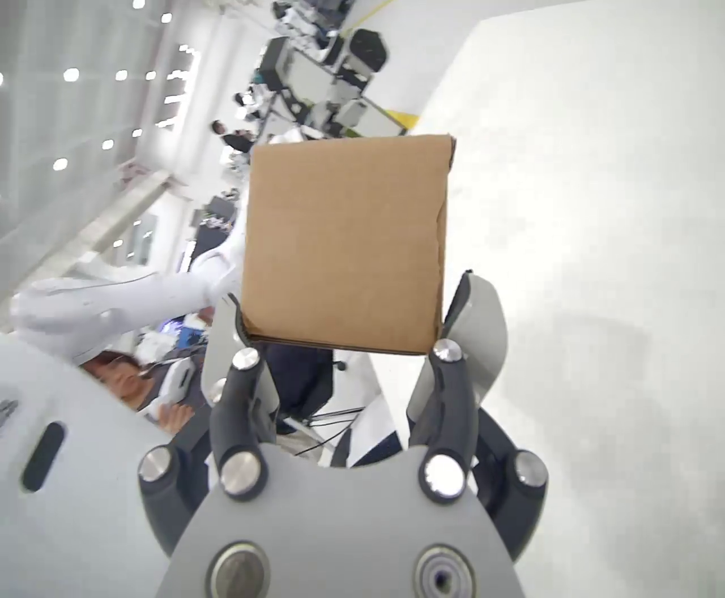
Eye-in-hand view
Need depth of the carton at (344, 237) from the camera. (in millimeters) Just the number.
101
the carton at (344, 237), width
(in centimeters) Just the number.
7.7
